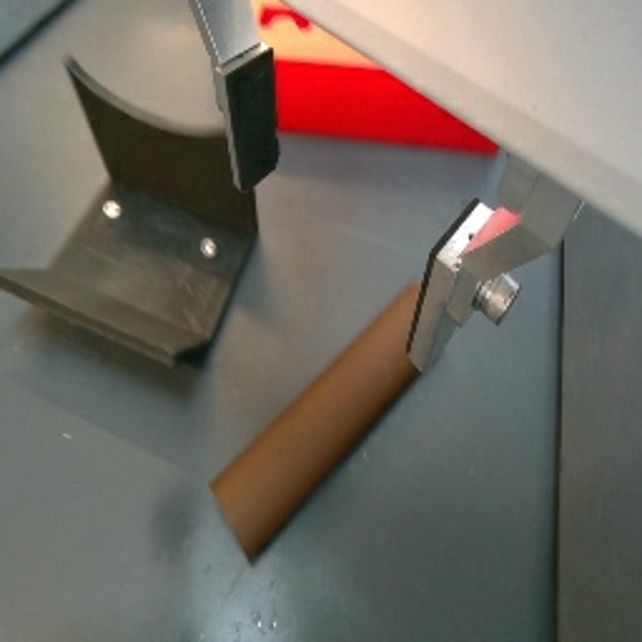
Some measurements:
camera to the spot at pixel (422, 327) distance pls
In meters, please. Roughly is fine. Tell me briefly.
Somewhere near 0.12 m.
How far does the spot at pixel (242, 101) lie from the point of view of this shot, in meters? Roughly is fine. Tell me briefly.
The depth is 0.15 m.
The spot at pixel (244, 254) vs the spot at pixel (535, 620): how much deeper into the scene is the first, in meters? Roughly is fine. Tell me briefly.
Something like 0.08 m.
Which one is more in the foreground, the spot at pixel (515, 247) or the spot at pixel (264, 166)? Tell me briefly.
That's the spot at pixel (515, 247).
does the camera sit more than 0.54 m from the spot at pixel (367, 247)
(Y/N)
N
If you stretched a string from the spot at pixel (515, 247) straight to the spot at pixel (367, 247), how long would it be, in meters? Roughly is fine. Tell me briefly.
It comes to 0.19 m.
